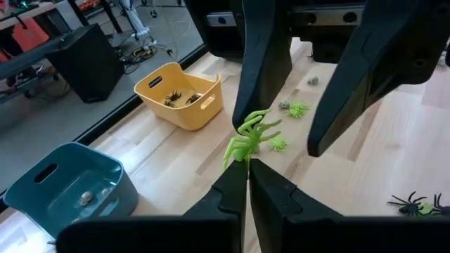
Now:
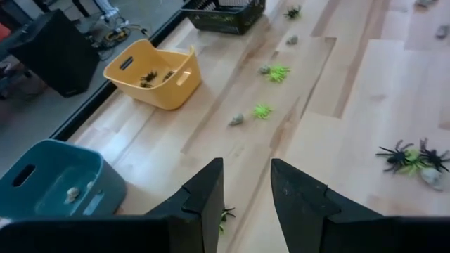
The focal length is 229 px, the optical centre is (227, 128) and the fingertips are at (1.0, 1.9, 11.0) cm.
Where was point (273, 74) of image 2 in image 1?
[292, 110]
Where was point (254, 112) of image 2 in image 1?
[271, 144]
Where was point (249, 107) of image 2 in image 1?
[266, 139]
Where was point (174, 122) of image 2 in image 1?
[193, 143]
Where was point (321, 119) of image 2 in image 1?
[335, 159]
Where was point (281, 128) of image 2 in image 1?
[296, 162]
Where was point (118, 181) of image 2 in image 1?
[132, 192]
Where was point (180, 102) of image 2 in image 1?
[200, 125]
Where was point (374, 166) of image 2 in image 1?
[385, 214]
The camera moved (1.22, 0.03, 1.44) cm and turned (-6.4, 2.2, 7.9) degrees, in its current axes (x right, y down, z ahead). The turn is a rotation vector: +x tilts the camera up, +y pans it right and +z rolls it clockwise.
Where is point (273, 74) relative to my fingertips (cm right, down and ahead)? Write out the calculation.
Same point in image 1: (292, 110)
Lens distortion: small
Without the rotation = (292, 110) rotated by (6.4, -2.2, -7.9) degrees = (279, 76)
Disparity in x = 279 - 273 = 6 px, too small to triangulate
Estimated depth ≈ 33.9 cm
Right of the camera ≈ 7.0 cm
Down from the camera ≈ -8.1 cm
From the fingertips = (right, down, depth) - fingertips = (7.0, -8.1, 33.9) - (1.0, 1.9, 11.0) = (6.0, -10.0, 22.9) cm
Between the fingers? no
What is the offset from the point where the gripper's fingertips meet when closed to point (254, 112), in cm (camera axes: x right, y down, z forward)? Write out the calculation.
Same point in image 1: (271, 144)
Lens distortion: small
Without the rotation = (271, 144) rotated by (6.4, -2.2, -7.9) degrees = (262, 113)
Disparity in x = 262 - 254 = 8 px, too small to triangulate
Estimated depth ≈ 31.1 cm
Right of the camera = (x - centre x) * depth / focal length = (254 - 227) * 31.1 / 229 = 3.7 cm
Down from the camera = (y - centre y) * depth / focal length = (112 - 128) * 31.1 / 229 = -2.2 cm
From the fingertips = (right, down, depth) - fingertips = (3.7, -2.2, 31.1) - (1.0, 1.9, 11.0) = (2.7, -4.1, 20.1) cm
Between the fingers? no
